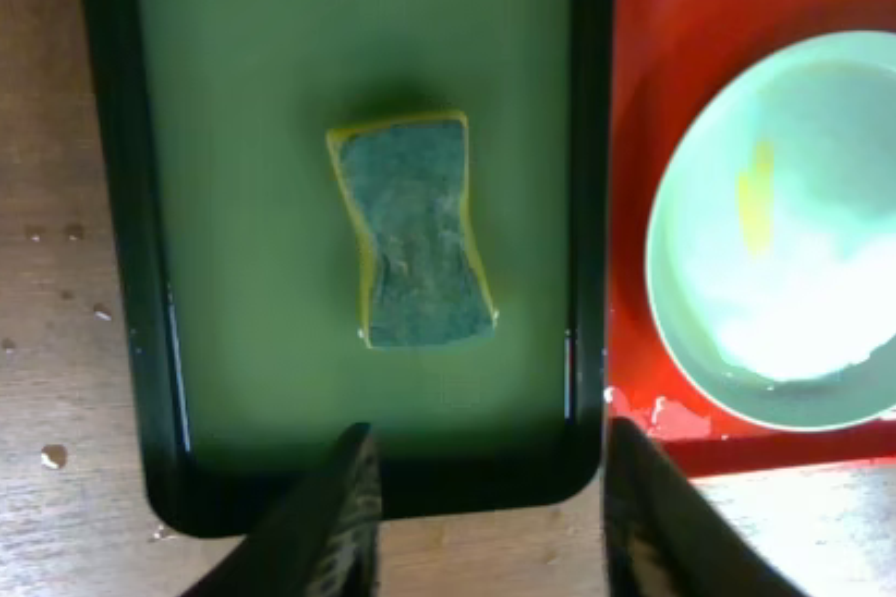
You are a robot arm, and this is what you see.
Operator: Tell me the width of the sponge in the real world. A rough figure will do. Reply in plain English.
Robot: Just about 45 mm.
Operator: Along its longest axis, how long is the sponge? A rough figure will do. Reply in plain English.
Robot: Maybe 93 mm.
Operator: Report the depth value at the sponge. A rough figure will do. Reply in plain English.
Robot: 278 mm.
